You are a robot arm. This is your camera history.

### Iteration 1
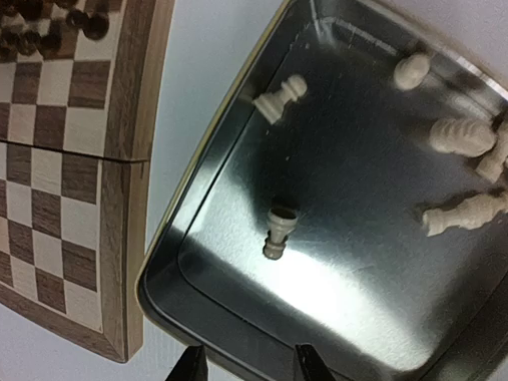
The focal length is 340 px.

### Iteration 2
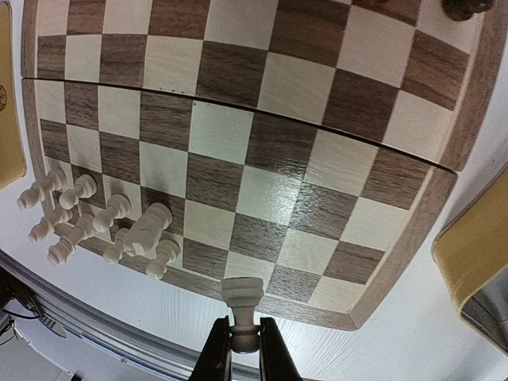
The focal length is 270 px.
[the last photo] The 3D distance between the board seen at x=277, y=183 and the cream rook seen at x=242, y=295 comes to three inches.
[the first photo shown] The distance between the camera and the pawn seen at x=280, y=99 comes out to seven inches.
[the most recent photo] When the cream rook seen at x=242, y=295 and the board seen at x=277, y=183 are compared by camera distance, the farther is the board.
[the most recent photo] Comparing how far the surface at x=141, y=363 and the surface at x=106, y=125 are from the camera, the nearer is the surface at x=106, y=125.
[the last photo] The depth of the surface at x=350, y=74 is four inches.
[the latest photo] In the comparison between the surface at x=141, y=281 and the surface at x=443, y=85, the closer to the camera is the surface at x=443, y=85.
